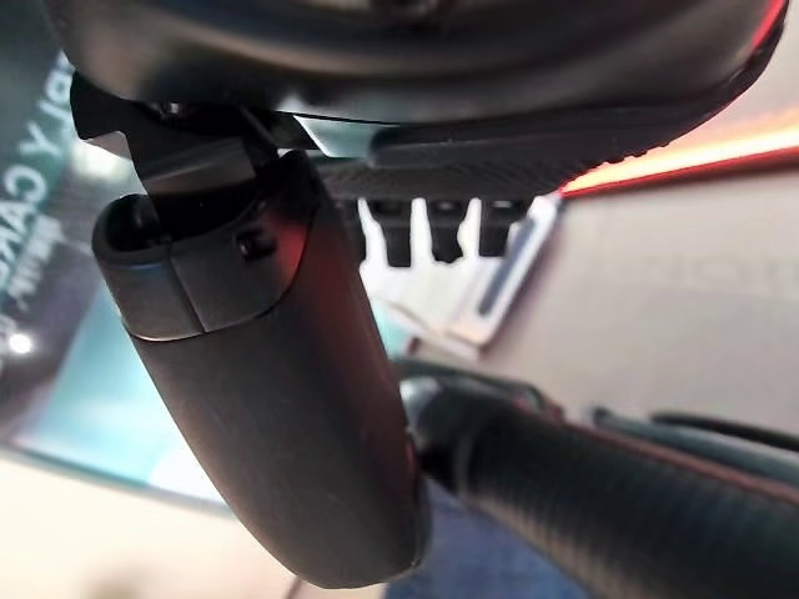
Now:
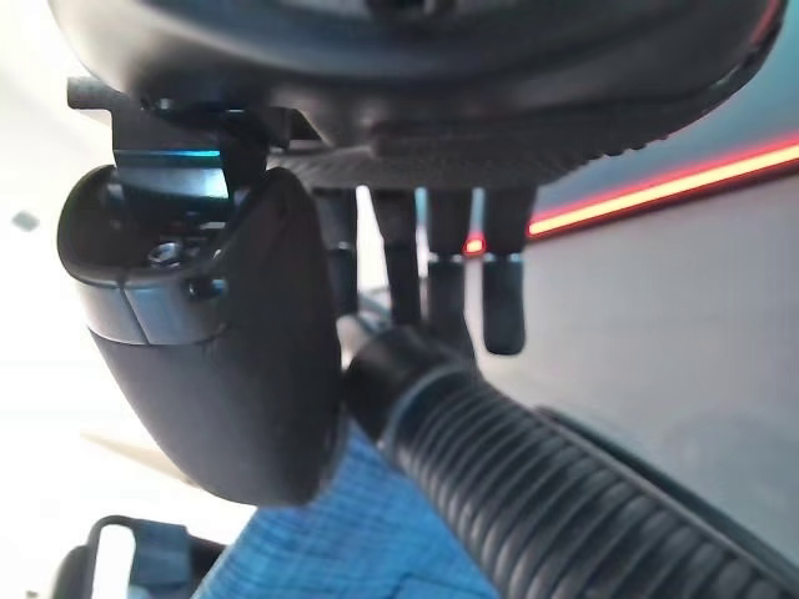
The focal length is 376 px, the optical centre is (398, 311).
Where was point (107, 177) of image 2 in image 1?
on the gripper
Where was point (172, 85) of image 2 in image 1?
on the gripper
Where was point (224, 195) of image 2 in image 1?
moved
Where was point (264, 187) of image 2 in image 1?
on the gripper
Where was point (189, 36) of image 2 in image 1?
on the gripper
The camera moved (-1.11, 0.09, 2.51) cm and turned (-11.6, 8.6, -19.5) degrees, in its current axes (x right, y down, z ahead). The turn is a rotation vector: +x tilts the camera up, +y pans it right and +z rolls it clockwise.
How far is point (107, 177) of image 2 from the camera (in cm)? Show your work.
Match in image 1: it moves with the camera, so can't triangulate
Depth: about 6.3 cm
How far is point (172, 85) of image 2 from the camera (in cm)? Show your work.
Match in image 1: it moves with the camera, so can't triangulate
Depth: about 4.9 cm
